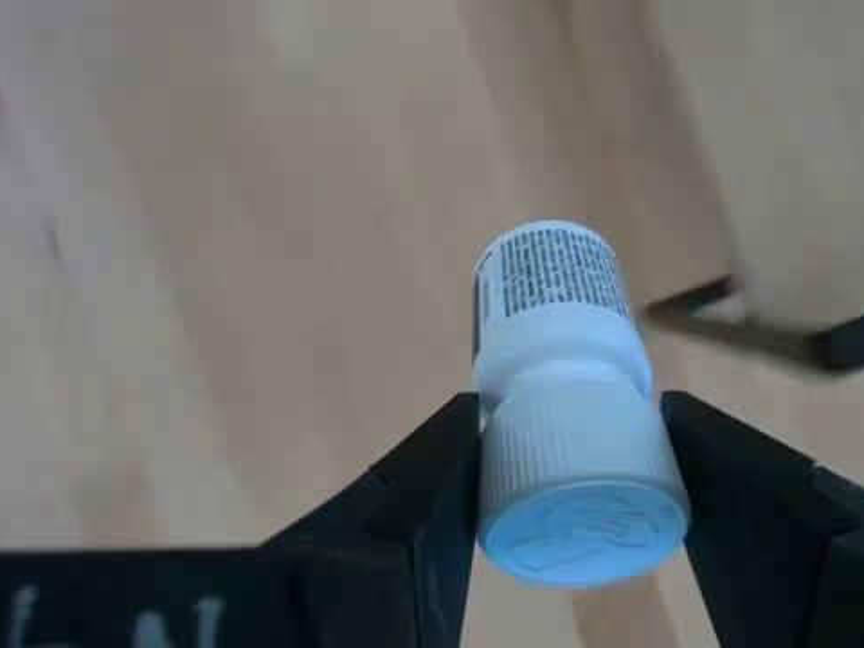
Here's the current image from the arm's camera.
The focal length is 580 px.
Give me a length estimate for the white bottle.
a) 10.6 cm
b) 2.9 cm
c) 6.9 cm
d) 4.5 cm
Answer: c) 6.9 cm
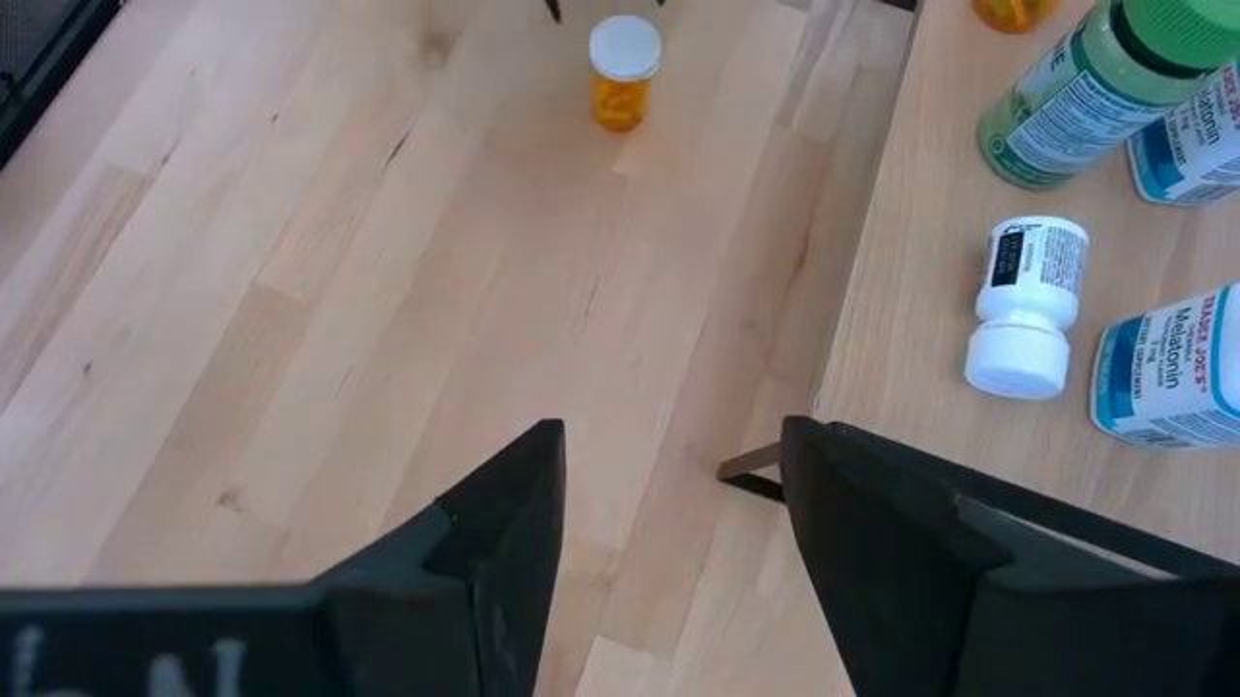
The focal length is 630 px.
Give me a length estimate for the small white bottle located at x=1039, y=242.
a) 7.2 cm
b) 13.0 cm
c) 42.1 cm
d) 23.3 cm
Answer: a) 7.2 cm
